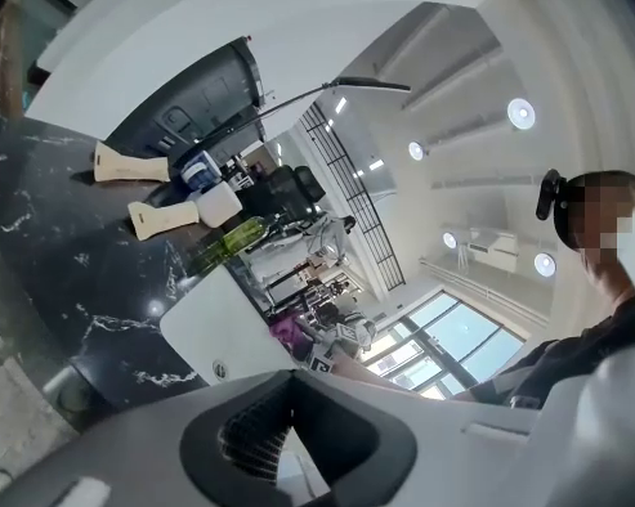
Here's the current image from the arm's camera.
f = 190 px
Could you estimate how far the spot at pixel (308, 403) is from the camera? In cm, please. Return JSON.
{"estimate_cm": 8}
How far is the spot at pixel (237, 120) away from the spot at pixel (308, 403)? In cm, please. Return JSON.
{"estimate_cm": 146}
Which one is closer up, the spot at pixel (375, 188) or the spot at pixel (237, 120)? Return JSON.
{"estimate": "spot at pixel (237, 120)"}
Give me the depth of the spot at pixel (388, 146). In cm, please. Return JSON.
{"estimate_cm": 523}
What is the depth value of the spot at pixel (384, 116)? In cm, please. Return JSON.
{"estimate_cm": 488}
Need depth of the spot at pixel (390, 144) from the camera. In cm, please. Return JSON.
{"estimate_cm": 520}
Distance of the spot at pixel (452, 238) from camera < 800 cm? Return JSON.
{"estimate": true}
